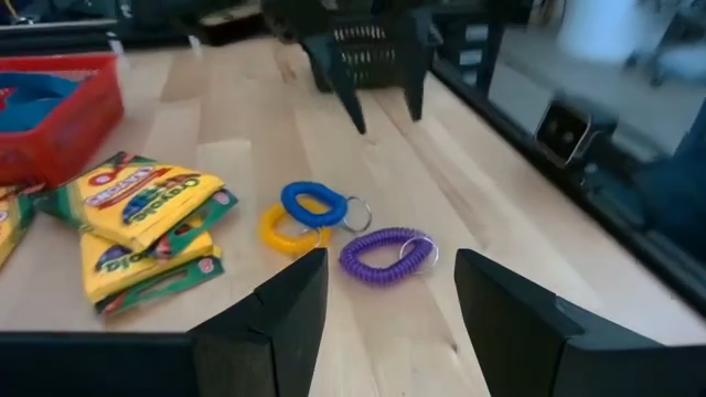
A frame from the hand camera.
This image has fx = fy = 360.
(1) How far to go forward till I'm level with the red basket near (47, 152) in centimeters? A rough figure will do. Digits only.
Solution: 15
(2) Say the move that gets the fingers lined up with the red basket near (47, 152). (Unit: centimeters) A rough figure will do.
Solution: 23 to the left, then 0 up
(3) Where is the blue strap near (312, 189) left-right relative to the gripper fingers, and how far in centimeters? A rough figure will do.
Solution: 4 to the left
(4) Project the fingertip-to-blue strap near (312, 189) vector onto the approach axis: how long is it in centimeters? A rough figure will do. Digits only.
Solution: 15
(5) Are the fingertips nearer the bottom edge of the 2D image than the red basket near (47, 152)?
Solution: yes
